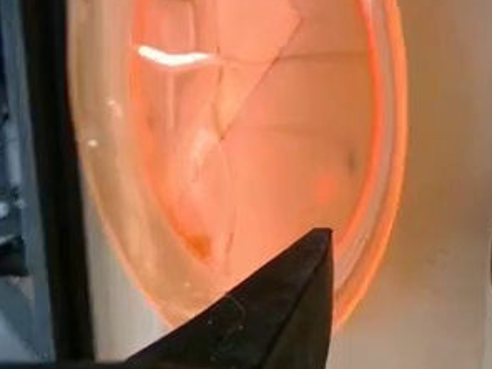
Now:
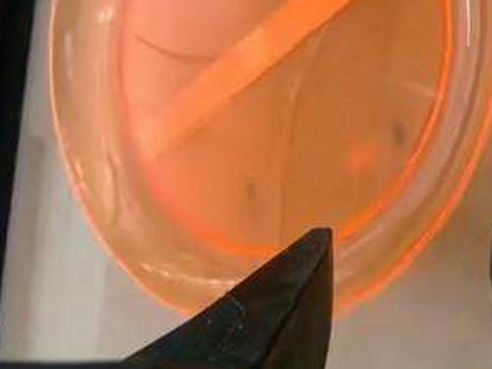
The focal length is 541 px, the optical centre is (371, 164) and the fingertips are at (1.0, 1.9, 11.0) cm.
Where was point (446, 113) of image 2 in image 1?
[385, 139]
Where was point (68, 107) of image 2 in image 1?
[98, 172]
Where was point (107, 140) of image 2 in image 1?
[131, 197]
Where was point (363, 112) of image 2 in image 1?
[318, 145]
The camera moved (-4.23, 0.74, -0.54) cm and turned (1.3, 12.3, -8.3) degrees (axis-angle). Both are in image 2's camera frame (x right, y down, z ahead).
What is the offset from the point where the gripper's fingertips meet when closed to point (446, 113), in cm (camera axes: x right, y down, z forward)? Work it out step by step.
In image 1: (385, 139)
Lens distortion: small
With the camera's turn undone = (385, 139) rotated by (-1.3, -12.3, 8.3) degrees = (271, 145)
Disparity in x = 271 − 446 = -175 px
Pixels from centre = 271 − 371 = -100 px
Depth = (focal length × move right − pixels from centre × move ahead) ÷ disparity = (541 × (-4.23) − (-100) × (-0.54)) ÷ (-175) = (-2288.43 − 54) ÷ (-175) = -2342.43 ÷ (-175) = 13.4 cm
Right of the camera = (x − centre x) × depth ÷ focal length = (446 − 371) × 13.4 ÷ 541 = 1.9 cm
Down from the camera = (y − centre y) × depth ÷ focal length = (113 − 164) × 13.4 ÷ 541 = -1.3 cm
Offset = (right, down, depth) − fingertips = (1.9, -1.3, 13.4) − (1.0, 1.9, 11.0) = (0.9, -3.2, 2.4) cm
Would closing now pinch that exact spot? no
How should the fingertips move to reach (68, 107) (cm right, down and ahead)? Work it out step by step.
In image 1: (98, 172)
Lens distortion: small
With the camera's turn undone = (98, 172) rotated by (-1.3, -12.3, 8.3) degrees = (-67, 132)
Disparity in x = -67 − 68 = -135 px
Pixels from centre = -67 − 371 = -438 px
Depth = (focal length × move right − pixels from centre × move ahead) ÷ disparity = (541 × (-4.23) − (-438) × (-0.54)) ÷ (-135) = (-2288.43 − 236.52) ÷ (-135) = -2524.95 ÷ (-135) = 18.7 cm
Right of the camera = (x − centre x) × depth ÷ focal length = (68 − 371) × 18.7 ÷ 541 = -10.5 cm
Down from the camera = (y − centre y) × depth ÷ focal length = (107 − 164) × 18.7 ÷ 541 = -2.0 cm
Offset = (right, down, depth) − fingertips = (-10.5, -2.0, 18.7) − (1.0, 1.9, 11.0) = (-11.5, -3.9, 7.7) cm
Would closing now pinch that exact spot? no
